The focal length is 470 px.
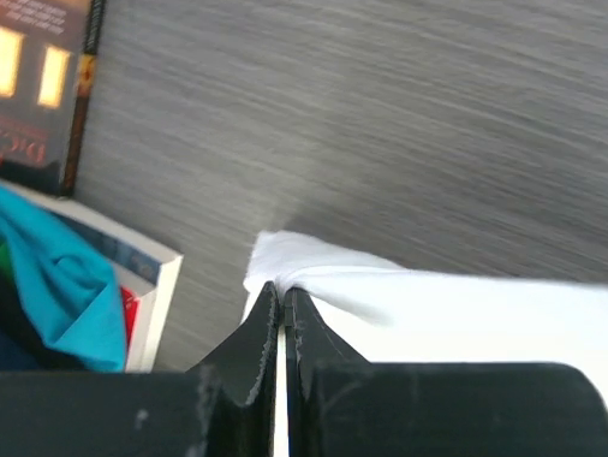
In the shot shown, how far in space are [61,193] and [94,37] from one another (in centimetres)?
10.2

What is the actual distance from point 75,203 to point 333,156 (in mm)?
183

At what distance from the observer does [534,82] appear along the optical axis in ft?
0.732

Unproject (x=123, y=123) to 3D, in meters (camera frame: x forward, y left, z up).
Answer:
(0.298, 0.115, 0.067)

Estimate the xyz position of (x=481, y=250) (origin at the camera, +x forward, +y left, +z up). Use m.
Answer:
(0.245, -0.092, -0.012)

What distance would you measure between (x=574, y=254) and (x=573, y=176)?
3.8cm

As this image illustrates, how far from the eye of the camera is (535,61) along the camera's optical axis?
22.1cm

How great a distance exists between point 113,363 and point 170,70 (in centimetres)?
17.7

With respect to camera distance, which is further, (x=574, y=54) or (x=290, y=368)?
(x=574, y=54)

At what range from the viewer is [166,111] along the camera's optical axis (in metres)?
0.287

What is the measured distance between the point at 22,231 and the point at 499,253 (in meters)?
0.272

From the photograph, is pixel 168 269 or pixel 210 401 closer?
pixel 210 401

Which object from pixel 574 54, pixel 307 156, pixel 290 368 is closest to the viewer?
pixel 290 368

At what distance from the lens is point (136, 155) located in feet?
0.984

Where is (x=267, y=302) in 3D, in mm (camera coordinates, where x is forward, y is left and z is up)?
(126, 10, -20)

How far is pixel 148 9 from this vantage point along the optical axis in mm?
278

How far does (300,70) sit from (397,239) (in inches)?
4.15

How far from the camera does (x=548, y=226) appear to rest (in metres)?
0.233

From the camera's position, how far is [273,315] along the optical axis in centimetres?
11.4

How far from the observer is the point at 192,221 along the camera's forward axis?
29.6 cm

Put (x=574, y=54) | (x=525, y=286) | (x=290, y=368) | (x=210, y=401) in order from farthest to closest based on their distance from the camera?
(x=525, y=286)
(x=574, y=54)
(x=290, y=368)
(x=210, y=401)

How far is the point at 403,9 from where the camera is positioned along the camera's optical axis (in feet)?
0.770

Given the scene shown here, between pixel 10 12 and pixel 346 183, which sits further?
pixel 10 12
